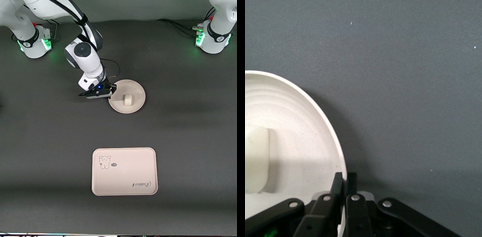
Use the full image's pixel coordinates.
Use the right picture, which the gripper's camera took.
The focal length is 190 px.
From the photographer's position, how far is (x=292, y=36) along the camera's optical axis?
0.180m

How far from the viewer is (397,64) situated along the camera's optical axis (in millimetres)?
167

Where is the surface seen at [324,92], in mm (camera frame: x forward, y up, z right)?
(177, 24, -36)

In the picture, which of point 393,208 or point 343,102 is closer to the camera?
point 393,208

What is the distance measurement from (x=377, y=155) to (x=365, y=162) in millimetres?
13

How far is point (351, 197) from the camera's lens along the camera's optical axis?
119 millimetres

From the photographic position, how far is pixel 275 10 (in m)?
0.182

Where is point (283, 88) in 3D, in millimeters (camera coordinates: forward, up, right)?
(165, 26, -70)

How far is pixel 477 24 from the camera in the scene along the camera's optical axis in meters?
0.157

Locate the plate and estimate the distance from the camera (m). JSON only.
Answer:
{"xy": [298, 123], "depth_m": 0.172}

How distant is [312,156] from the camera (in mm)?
173

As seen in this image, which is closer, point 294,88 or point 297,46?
point 294,88

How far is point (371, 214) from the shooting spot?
0.110 m

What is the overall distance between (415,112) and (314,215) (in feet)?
0.371

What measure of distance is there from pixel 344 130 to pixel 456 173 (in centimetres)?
10.1

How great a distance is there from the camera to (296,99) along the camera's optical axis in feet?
0.547

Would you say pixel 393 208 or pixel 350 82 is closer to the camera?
pixel 393 208

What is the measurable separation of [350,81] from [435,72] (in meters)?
0.073
